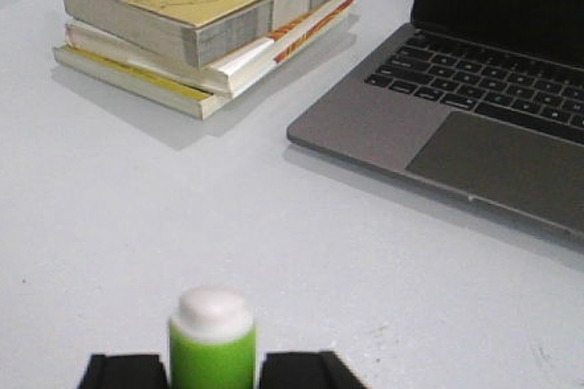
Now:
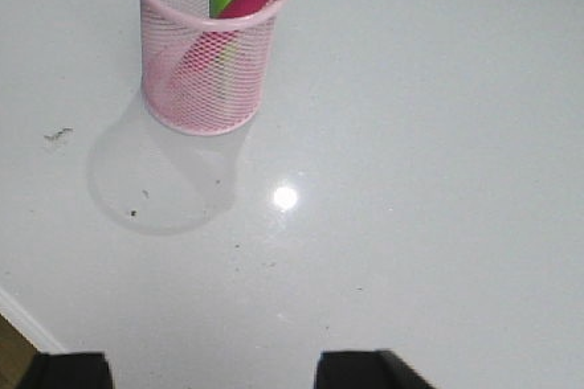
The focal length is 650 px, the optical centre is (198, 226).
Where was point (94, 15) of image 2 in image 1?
out of view
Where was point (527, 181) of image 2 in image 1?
out of view
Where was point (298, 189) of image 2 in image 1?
out of view
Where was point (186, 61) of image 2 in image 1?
out of view
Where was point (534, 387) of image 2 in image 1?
out of view
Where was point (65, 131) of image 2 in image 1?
out of view
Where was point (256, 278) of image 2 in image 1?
out of view
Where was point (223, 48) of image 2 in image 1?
out of view
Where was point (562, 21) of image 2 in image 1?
out of view
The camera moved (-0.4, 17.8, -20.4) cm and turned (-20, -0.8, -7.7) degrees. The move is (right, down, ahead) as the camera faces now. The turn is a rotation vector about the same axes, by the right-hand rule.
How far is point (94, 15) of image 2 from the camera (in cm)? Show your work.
Same point in image 1: out of view, so can't triangulate
Estimated depth ≈ 46.8 cm
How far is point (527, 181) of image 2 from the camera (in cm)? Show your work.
Same point in image 1: out of view, so can't triangulate
Estimated depth ≈ 41.9 cm
